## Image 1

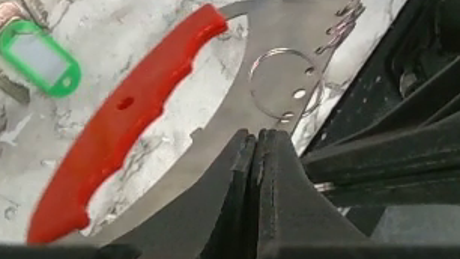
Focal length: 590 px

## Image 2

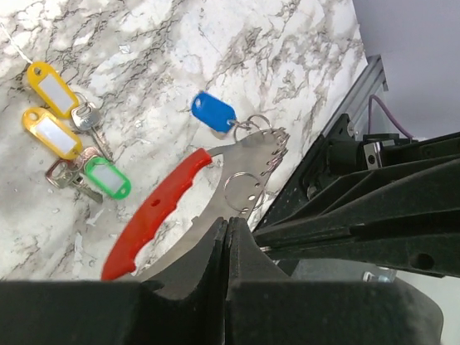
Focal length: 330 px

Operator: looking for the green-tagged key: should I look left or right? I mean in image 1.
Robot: left
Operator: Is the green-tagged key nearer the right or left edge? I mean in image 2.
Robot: left
